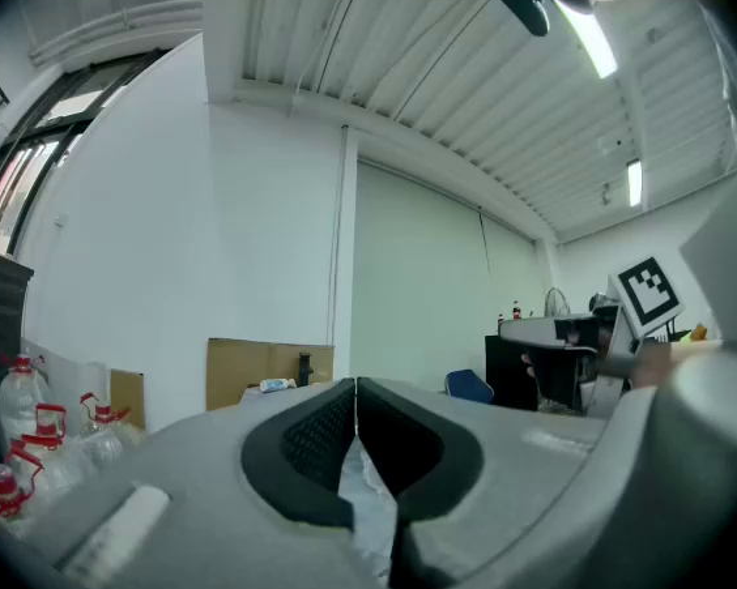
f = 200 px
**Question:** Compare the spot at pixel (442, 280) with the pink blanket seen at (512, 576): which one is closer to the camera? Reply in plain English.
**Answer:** I don't see any pink blanket in this image.

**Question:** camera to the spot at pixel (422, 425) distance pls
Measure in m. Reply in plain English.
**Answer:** The depth of the spot at pixel (422, 425) is 0.07m.

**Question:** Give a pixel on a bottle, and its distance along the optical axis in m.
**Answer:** (276, 383), 0.75m

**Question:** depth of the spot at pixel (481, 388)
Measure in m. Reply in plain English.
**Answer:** The estimated depth of the spot at pixel (481, 388) from the camera is 1.24m.

